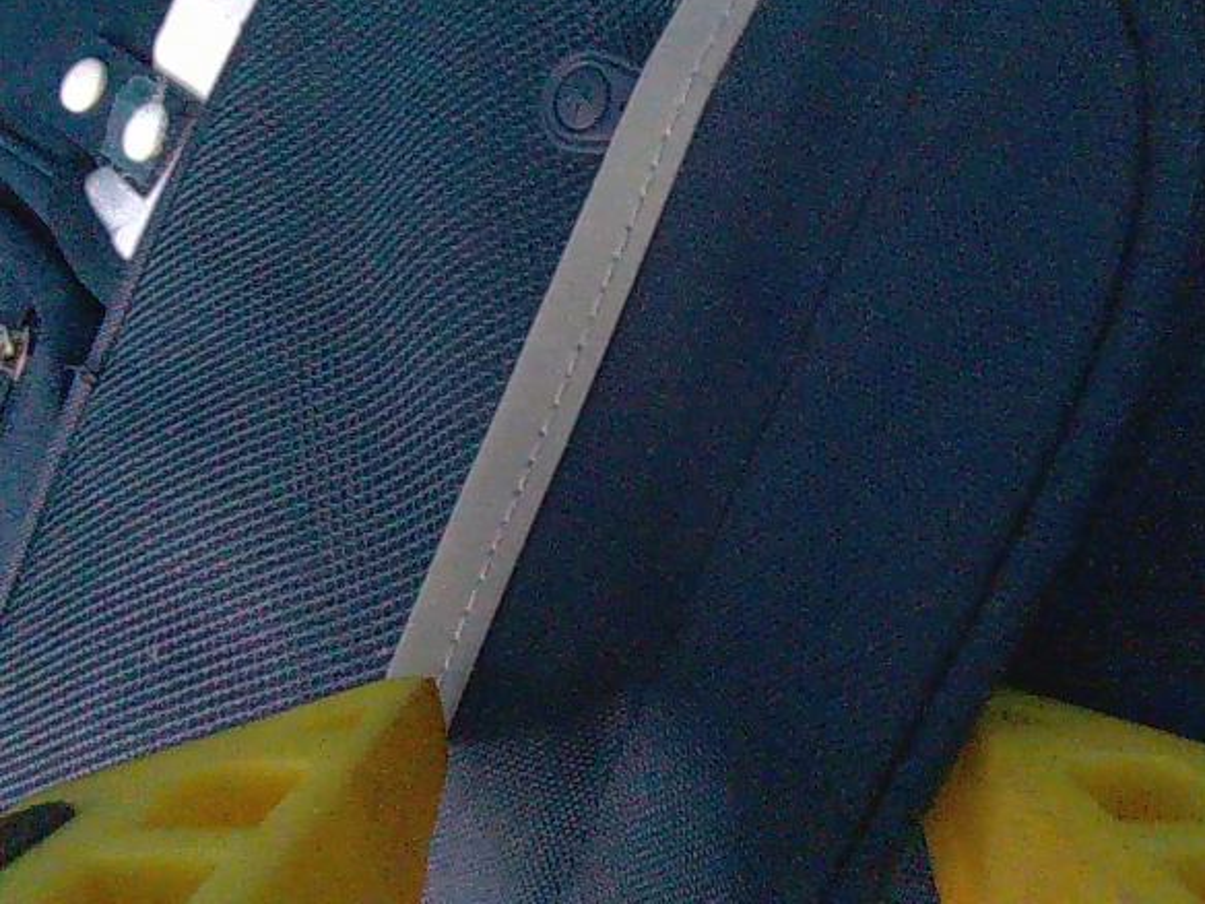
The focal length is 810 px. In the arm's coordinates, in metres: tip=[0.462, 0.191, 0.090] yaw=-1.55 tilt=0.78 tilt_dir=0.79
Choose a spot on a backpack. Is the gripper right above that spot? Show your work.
Backpack: at (826, 368)
Spot straight below the gripper: (675, 716)
Error right in the image ~ 0.020 m
Error up in the image ~ 0.039 m
Image right, in the arm's axes = (cos(yaw), sin(yaw)) = (cos(-1.55), sin(-1.55)) = (0.021, -1.000)
Image up, in the arm's axes = (-sin(yaw), cos(yaw)) = (1.000, 0.021)
Move = error right * image right + error up * image up = 0.020 * (0.021, -1.000) + 0.039 * (1.000, 0.021) = (0.039, -0.019) m
New position = tip + move = (0.462, 0.191) + (0.039, -0.019) = (0.501, 0.172) m
Distance to move = sqrt(0.039**2 + (-0.019)**2) = 0.043 m
Lined up (within 0.02 m)? 0.043 >= 0.02, so no
